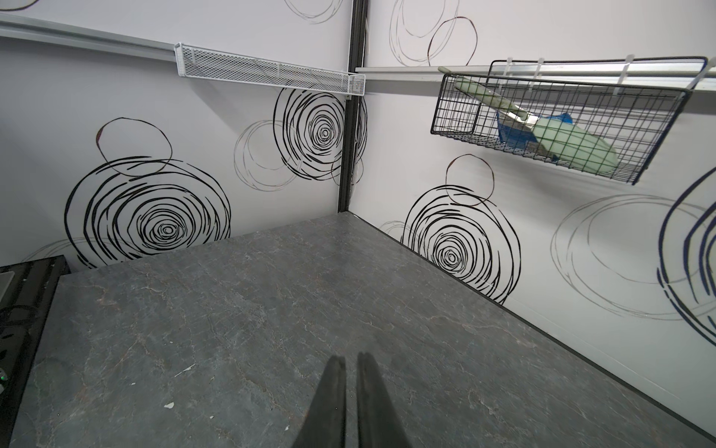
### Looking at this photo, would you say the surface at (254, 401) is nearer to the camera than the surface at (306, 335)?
Yep

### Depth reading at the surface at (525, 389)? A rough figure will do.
That's 38 centimetres.

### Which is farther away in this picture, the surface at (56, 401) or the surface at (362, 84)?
The surface at (362, 84), it's more distant.

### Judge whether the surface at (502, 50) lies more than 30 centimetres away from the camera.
Yep

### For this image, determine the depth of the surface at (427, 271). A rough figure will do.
Its depth is about 62 centimetres.

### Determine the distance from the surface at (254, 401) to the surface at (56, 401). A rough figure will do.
23 centimetres

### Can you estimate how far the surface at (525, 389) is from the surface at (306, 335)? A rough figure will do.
They're about 35 centimetres apart.

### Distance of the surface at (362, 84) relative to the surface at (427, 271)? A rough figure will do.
51 centimetres

